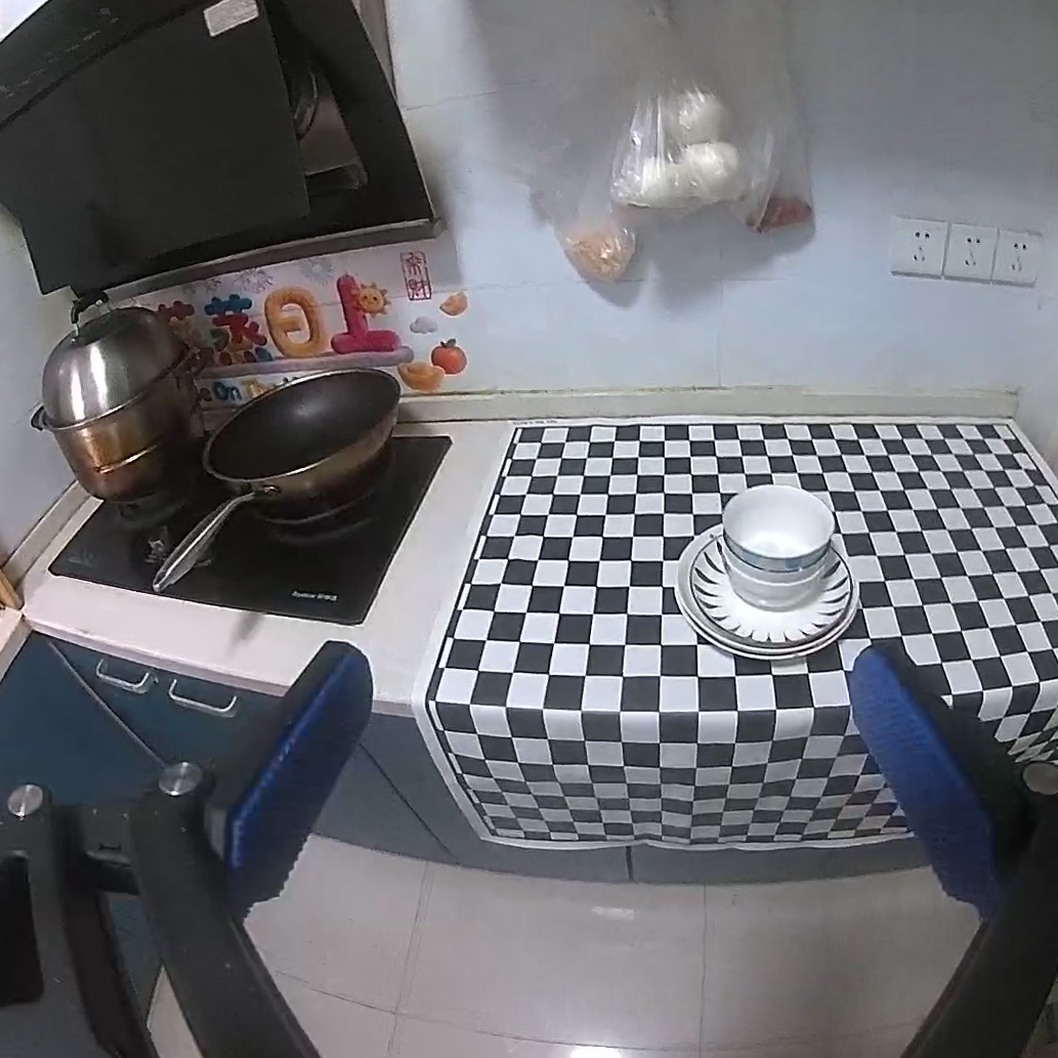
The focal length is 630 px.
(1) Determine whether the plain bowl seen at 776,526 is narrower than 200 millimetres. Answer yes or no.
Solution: Yes
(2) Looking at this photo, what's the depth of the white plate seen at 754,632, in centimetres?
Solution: Approximately 66.3 centimetres.
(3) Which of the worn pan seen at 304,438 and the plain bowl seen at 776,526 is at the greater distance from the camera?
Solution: The farther one is the worn pan.
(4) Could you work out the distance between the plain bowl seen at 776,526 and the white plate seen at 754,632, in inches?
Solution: Around 4.7 inches.
